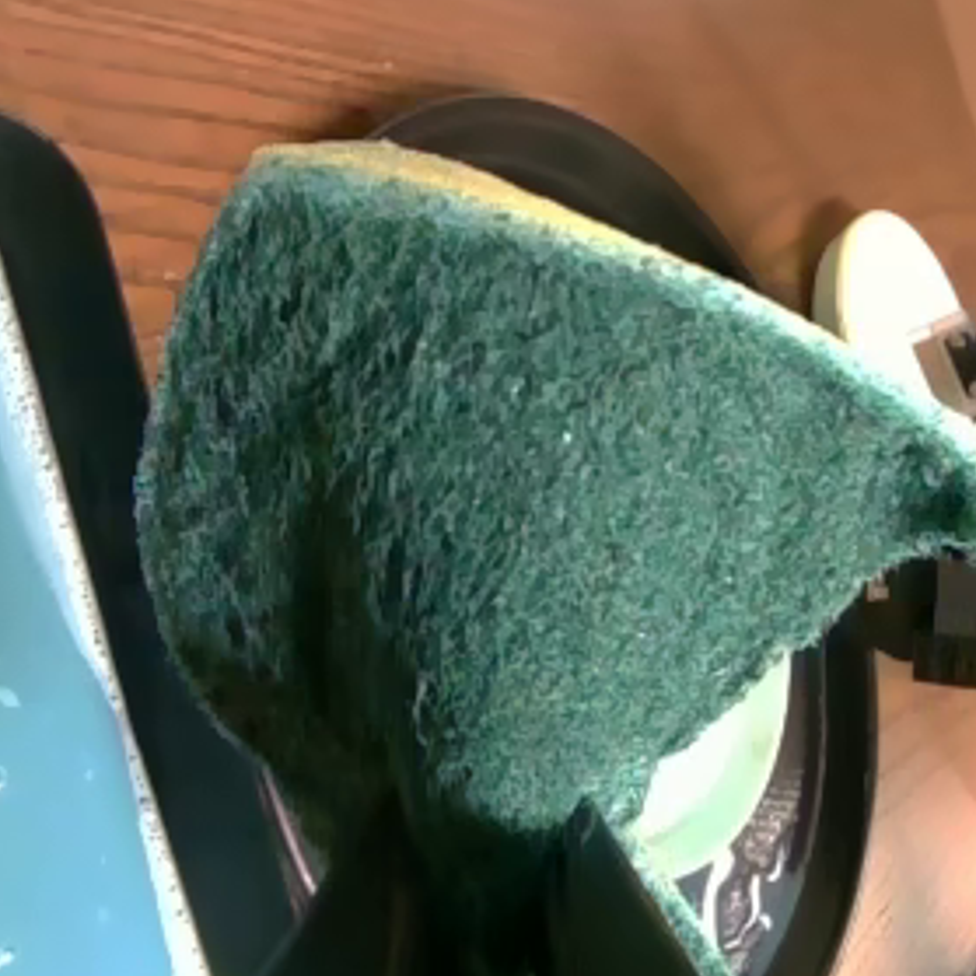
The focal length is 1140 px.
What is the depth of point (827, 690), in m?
0.52
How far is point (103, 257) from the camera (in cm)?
27.2
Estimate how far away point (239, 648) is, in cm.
9.3
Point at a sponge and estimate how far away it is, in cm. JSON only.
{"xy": [536, 481], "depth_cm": 8.4}
